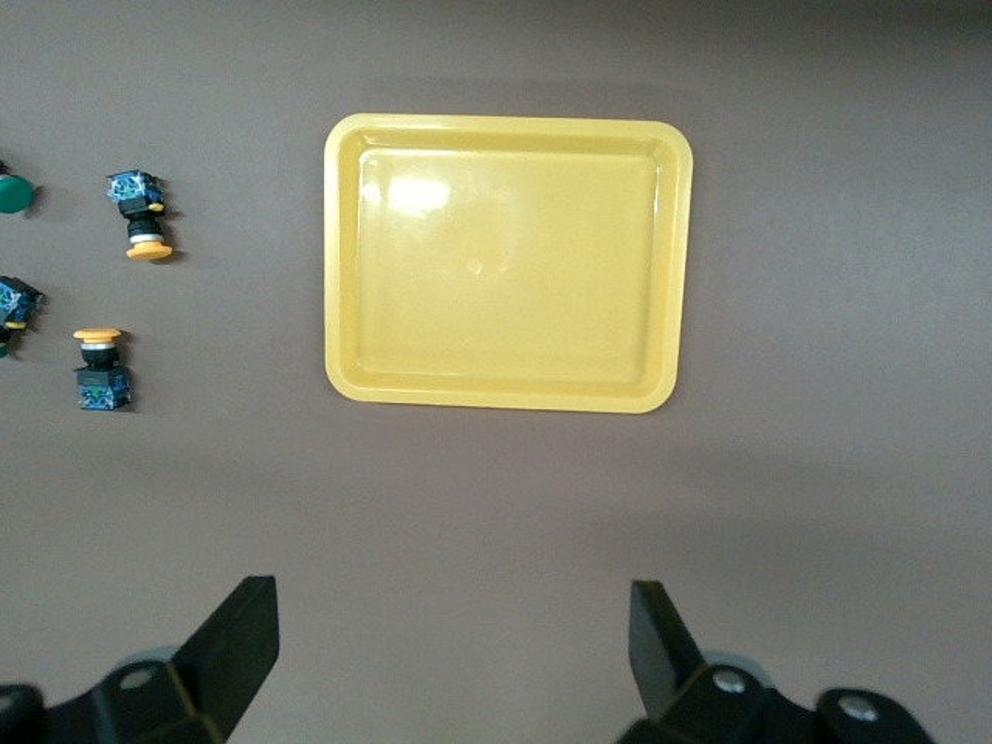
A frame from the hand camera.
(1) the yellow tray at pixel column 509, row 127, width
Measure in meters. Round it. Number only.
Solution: 0.34
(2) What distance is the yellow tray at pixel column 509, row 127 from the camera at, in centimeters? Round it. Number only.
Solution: 54
